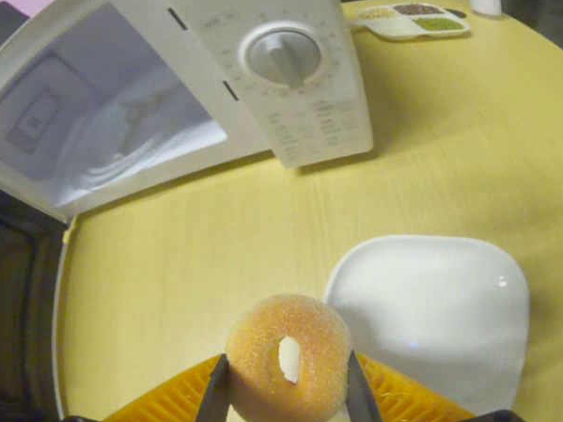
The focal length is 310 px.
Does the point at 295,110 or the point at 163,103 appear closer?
the point at 295,110

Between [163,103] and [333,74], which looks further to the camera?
[163,103]

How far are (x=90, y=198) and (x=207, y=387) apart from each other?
0.33m

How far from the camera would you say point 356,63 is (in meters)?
0.17

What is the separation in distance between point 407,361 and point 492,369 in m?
0.07

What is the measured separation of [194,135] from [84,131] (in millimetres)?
258

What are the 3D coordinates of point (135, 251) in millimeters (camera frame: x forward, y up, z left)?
(304, -48, 162)

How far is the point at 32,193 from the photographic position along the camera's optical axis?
29.8 cm

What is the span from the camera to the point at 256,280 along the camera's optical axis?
0.24 meters

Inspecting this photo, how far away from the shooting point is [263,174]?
0.29m

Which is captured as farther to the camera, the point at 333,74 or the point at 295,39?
the point at 333,74

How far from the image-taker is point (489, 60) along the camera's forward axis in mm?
267

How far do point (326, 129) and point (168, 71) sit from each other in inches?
11.69

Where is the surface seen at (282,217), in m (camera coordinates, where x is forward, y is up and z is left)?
(0.259, -0.006, -0.001)

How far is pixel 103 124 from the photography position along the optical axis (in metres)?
0.38

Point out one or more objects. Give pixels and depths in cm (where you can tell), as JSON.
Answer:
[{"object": "divided dish", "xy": [410, 19]}, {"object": "control dial", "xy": [283, 54], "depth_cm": 14.7}, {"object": "microwave oven", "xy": [245, 52], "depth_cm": 15.0}, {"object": "doughnut", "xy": [289, 362]}, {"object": "white plate", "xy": [433, 315], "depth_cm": 17.6}]

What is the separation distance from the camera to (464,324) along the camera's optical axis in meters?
0.16

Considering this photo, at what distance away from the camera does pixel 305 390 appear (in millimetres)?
109
